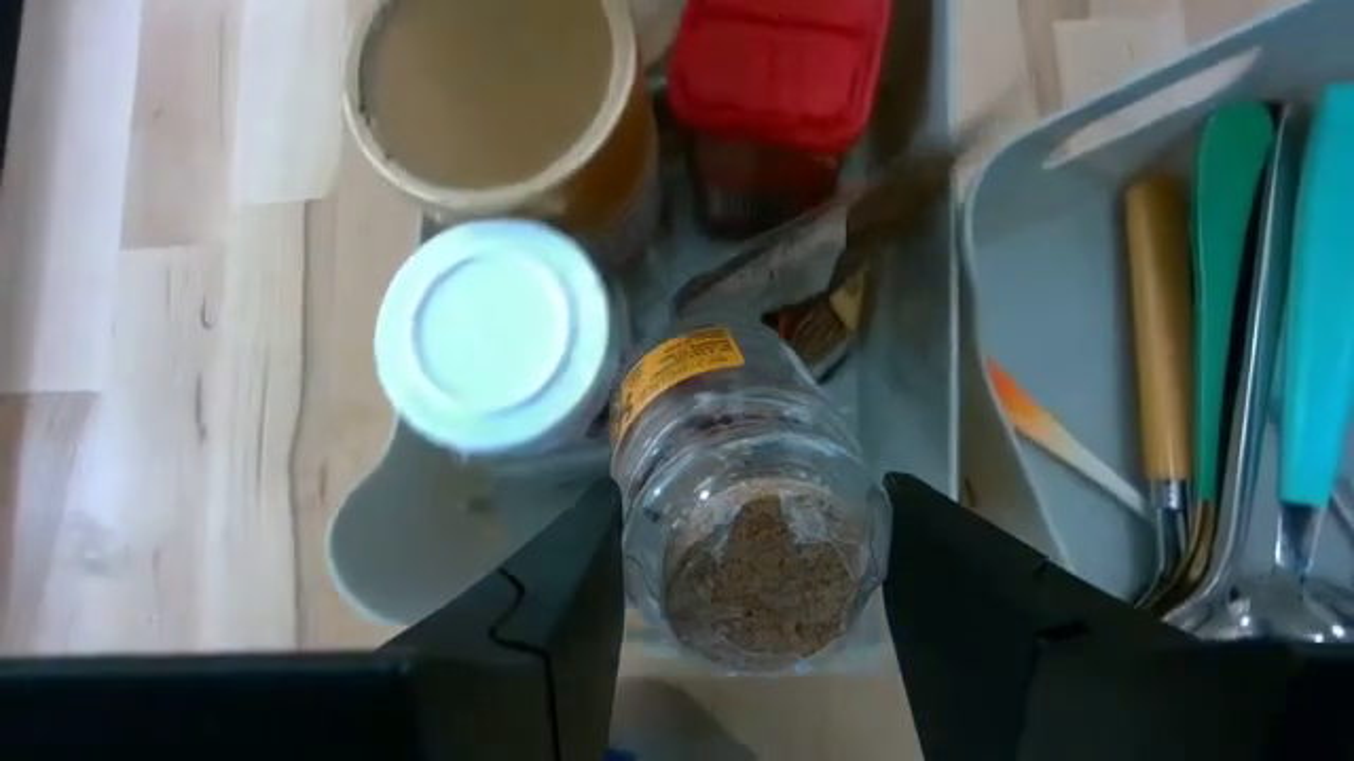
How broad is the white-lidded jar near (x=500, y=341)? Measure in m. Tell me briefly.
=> Best guess: 0.05 metres.
